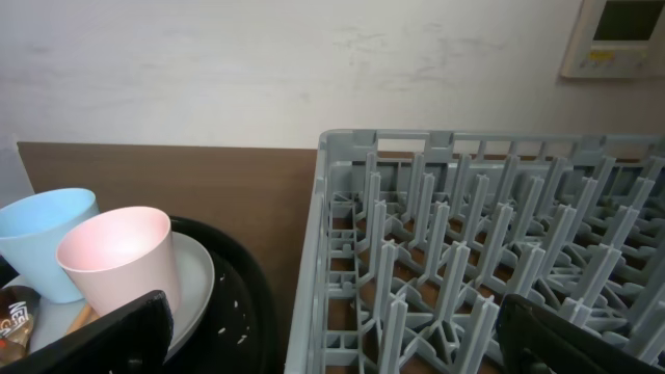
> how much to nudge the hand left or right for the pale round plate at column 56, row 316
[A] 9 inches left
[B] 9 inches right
[A]
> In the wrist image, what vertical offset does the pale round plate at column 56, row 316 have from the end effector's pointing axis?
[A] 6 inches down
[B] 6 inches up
[A]
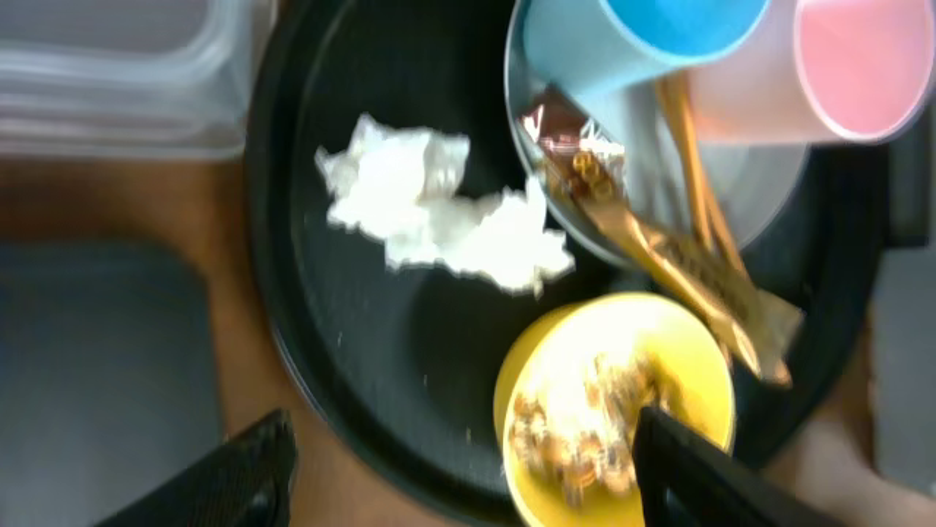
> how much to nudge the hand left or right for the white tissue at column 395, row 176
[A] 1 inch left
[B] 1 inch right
[A]
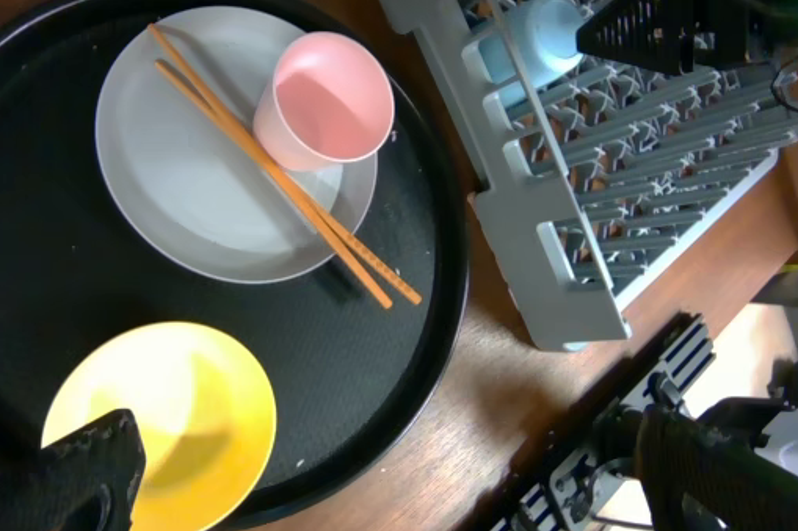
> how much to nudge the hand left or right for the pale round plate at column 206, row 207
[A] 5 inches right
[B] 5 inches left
[B]
